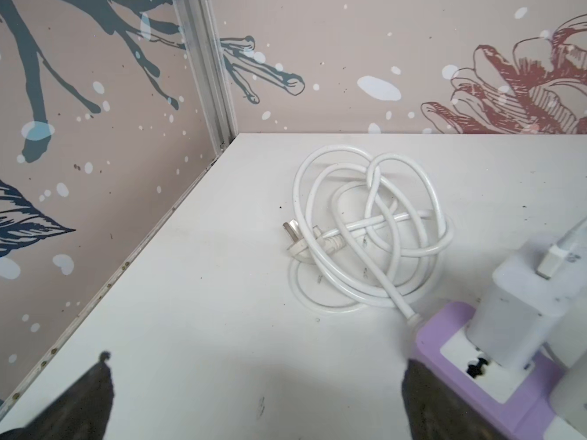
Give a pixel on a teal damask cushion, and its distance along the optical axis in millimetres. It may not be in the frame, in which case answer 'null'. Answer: null
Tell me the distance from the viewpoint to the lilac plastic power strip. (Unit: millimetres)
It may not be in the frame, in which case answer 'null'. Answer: Depth: 200mm.
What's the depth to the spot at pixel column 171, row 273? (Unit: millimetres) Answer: It's roughly 291mm from the lens.
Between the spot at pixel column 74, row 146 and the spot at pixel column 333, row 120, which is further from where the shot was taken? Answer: It would be the spot at pixel column 333, row 120.
